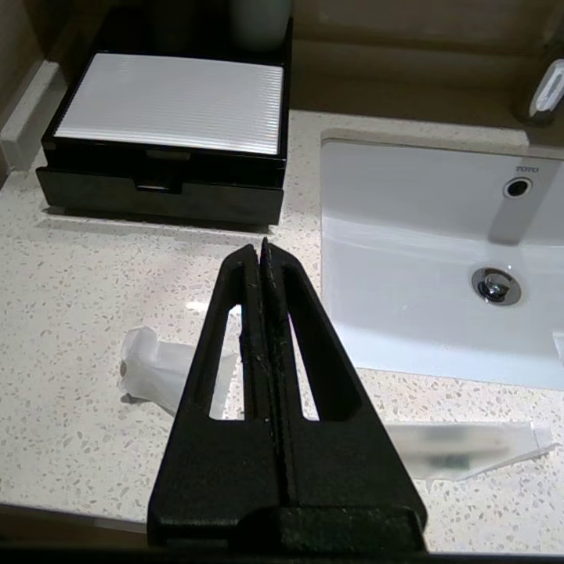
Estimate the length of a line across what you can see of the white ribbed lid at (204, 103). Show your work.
True span ≈ 19.5 cm
Endpoints: (76, 93), (279, 110)
Apparent span = sqrt((279 - 76)^2 + (110 - 93)^2) = 204 px
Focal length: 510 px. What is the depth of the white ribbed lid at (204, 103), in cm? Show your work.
Depth = focal length * true span / apparent span = 510 * 19.5 / 204 = 48.8 cm
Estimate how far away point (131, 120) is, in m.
0.46
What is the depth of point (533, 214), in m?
0.63
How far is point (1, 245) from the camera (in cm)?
45.7
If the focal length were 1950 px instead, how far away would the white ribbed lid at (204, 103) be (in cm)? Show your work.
Depth = focal length * true span / apparent span = 1950 * 19.5 / 204 = 186.4 cm
